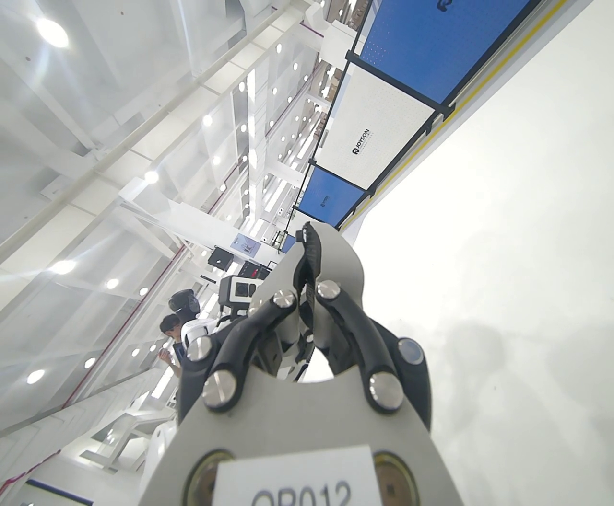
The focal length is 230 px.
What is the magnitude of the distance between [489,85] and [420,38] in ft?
2.19

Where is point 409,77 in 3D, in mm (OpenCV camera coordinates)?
(894, -1507, 1981)

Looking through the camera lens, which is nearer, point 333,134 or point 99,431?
point 333,134

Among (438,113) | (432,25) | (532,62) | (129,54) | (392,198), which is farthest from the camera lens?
(129,54)

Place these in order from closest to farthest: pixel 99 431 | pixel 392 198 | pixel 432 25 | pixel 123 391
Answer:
1. pixel 392 198
2. pixel 432 25
3. pixel 99 431
4. pixel 123 391

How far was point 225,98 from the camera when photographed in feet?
21.77

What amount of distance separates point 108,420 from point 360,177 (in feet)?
32.06

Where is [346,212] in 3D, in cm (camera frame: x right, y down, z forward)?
(63.1, -52.3, 387.2)

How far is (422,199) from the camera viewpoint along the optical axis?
421mm

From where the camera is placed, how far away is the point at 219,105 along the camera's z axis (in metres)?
6.64

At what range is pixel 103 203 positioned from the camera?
461.6 centimetres

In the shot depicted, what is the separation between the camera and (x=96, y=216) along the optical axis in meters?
4.51

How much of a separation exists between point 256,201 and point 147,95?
13.504 feet

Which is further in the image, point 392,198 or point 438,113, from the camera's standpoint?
point 438,113

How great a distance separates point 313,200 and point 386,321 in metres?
3.65

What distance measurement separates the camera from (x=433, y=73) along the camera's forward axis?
74.77 inches

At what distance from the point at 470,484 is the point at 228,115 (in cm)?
863.8

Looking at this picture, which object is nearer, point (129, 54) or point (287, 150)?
point (129, 54)

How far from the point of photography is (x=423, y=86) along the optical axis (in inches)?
78.67

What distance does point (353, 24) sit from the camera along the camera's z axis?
824.5 centimetres

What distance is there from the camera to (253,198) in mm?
8035

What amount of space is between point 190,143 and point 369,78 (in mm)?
5954

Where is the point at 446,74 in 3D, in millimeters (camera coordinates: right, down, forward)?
(1168, -1458, 1874)
